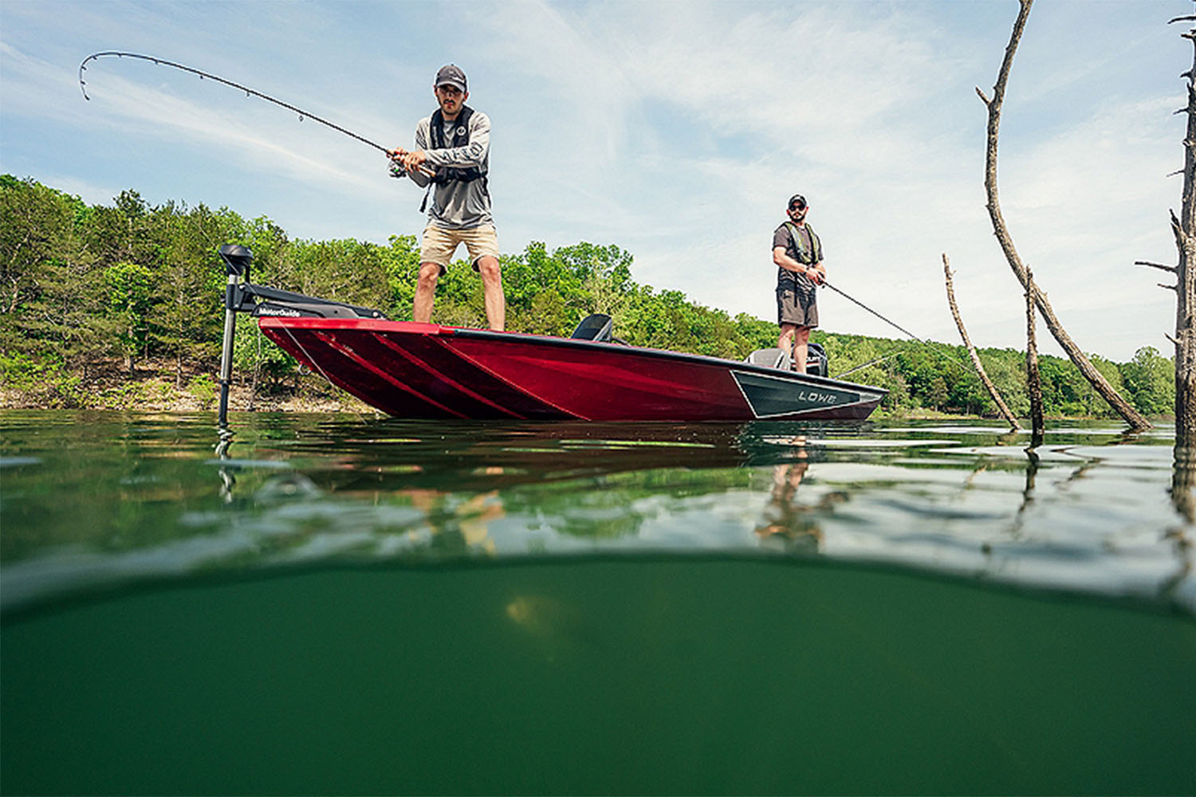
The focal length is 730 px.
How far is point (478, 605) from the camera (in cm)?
143.9
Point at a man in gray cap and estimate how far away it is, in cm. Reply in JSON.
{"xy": [454, 195], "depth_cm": 485.8}
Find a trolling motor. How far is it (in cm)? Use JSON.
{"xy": [265, 306], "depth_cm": 412.8}
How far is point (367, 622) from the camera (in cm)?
142.6
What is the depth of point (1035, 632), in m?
1.44
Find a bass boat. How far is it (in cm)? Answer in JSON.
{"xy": [526, 370], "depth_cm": 449.8}
